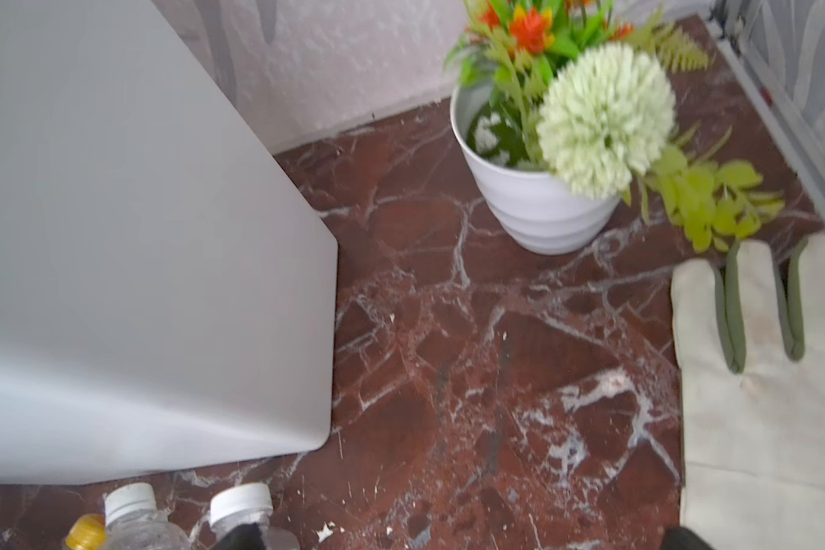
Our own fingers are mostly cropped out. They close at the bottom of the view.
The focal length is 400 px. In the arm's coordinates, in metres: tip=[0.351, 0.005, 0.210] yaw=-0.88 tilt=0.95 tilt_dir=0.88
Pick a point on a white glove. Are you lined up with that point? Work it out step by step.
White glove: pixel (814, 416)
Where the gripper would land if it went straight down: (531, 532)
Offset right in the picture: about 0.175 m
Offset up in the picture: about 0.056 m
Picture right, in the arm's axes = (cos(yaw), sin(yaw)) = (cos(-0.88), sin(-0.88)) = (0.637, -0.771)
Picture up, in the arm's axes = (-sin(yaw), cos(yaw)) = (0.771, 0.637)
Move = offset right * picture right + offset up * picture up = 0.175 * (0.637, -0.771) + 0.056 * (0.771, 0.637) = (0.155, -0.099) m
Target = tip + move = (0.351, 0.005) + (0.155, -0.099) = (0.506, -0.094) m
Length of the move = sqrt(0.155^2 + (-0.099)^2) = 0.184 m
Lined up (within 0.02 m)? 0.184 >= 0.02, so no
